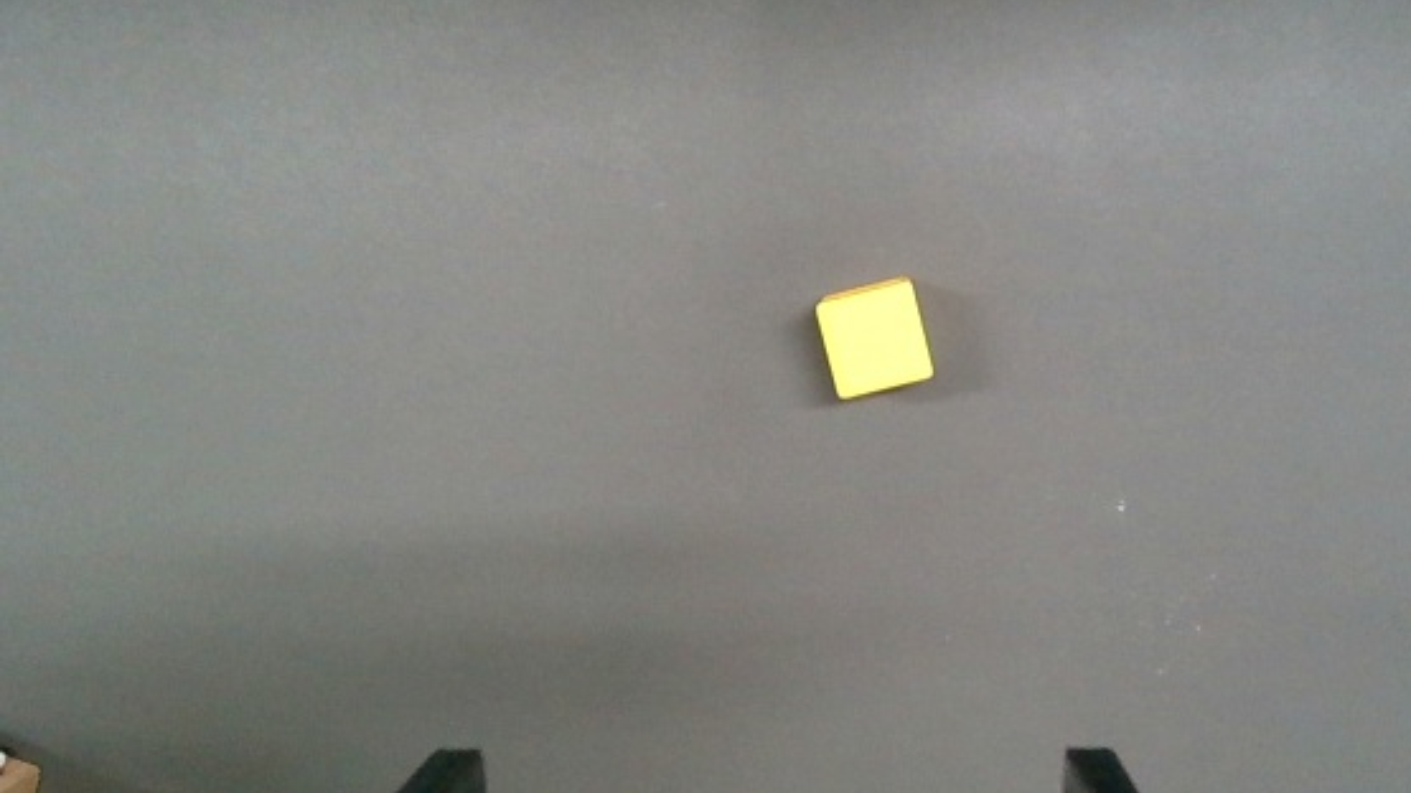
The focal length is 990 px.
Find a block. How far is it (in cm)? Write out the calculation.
Location: (873, 339)
Edges: (860, 288), (886, 392)
Apparent size = √((886 − 860)² + (392 − 288)²) = 107 px
Real size ≈ 5.4 cm
Distance = focal length × real size / apparent size = 990 × 5.4 / 107 = 50.0 cm
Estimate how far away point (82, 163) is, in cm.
55.4
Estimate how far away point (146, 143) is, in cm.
55.0
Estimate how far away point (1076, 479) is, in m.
0.558
